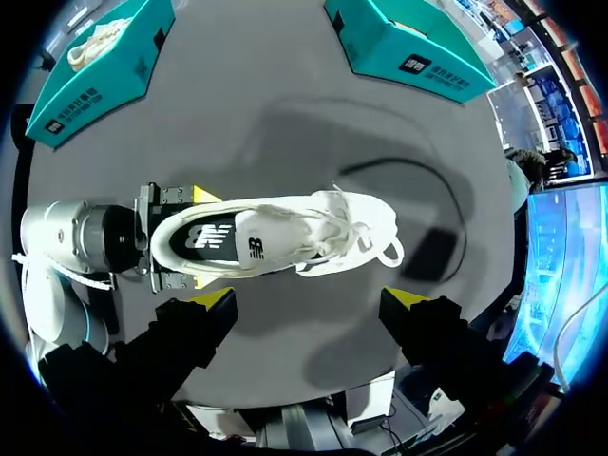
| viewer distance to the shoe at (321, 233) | 20.7 cm |
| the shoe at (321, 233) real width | 6.6 cm |
